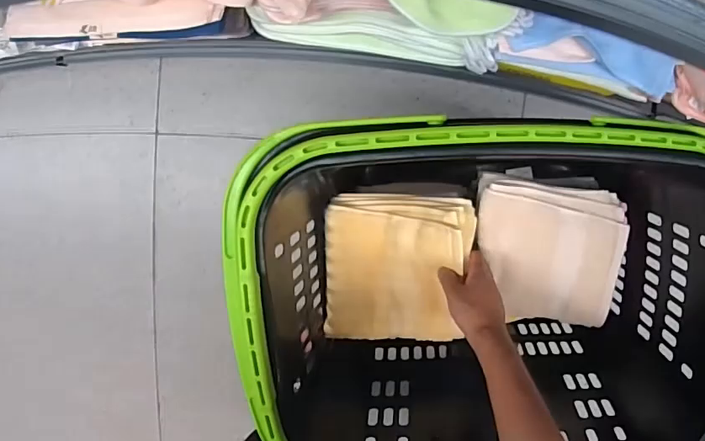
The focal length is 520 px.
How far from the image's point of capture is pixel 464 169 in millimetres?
778

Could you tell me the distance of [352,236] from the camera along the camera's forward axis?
0.629 meters

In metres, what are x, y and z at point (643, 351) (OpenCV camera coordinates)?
(0.378, 0.146, 0.570)

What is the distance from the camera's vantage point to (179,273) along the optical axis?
0.895 meters

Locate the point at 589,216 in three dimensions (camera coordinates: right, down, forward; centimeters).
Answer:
(29.7, -1.8, 60.3)

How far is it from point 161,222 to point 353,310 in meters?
0.434

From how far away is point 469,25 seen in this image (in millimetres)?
526

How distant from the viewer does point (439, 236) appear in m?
0.613

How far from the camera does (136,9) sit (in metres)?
0.560

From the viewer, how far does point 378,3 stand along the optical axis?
56.3 cm

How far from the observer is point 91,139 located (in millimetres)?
853

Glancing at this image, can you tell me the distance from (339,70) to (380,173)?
0.180 meters

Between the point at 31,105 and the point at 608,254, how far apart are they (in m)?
1.003

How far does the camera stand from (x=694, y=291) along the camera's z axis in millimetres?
479

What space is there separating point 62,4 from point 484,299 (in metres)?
0.638

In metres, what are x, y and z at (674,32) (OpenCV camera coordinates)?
(0.301, -0.195, 0.396)
